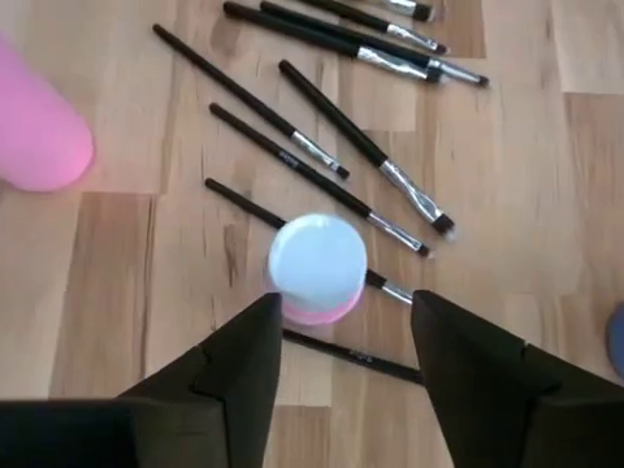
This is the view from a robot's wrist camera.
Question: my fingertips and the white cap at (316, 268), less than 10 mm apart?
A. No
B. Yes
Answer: A

